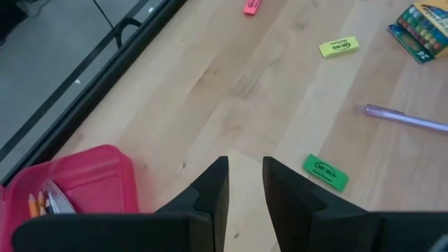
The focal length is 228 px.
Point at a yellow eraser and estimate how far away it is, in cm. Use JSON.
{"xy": [339, 46], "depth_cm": 31.1}
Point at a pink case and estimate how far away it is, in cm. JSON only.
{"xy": [77, 182], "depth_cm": 28.7}
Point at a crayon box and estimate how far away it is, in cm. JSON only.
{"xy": [424, 28], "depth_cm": 28.7}
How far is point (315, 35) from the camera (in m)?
0.330
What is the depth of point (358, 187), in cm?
24.6
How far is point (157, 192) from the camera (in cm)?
27.2
